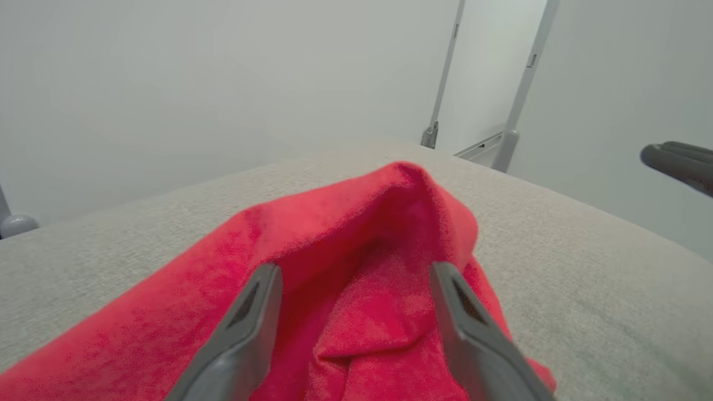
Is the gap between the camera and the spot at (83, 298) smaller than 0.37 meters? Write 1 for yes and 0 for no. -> 1
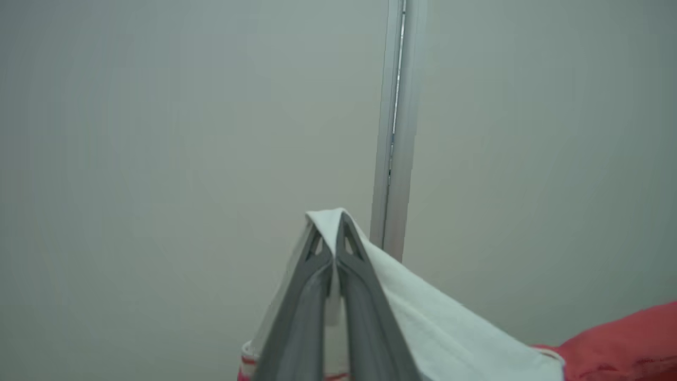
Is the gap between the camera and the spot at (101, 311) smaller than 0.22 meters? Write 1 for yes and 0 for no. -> 0
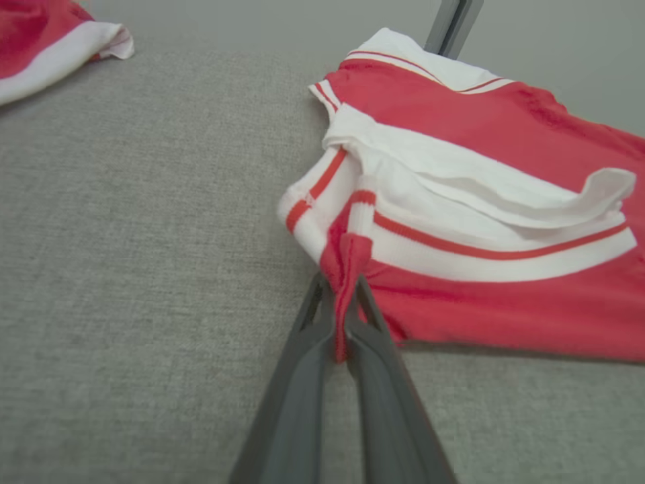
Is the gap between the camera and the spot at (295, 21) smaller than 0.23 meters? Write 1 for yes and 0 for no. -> 0
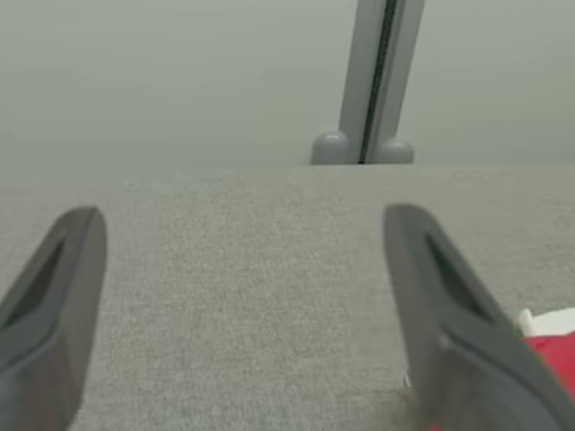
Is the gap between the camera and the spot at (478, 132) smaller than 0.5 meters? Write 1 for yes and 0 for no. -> 0
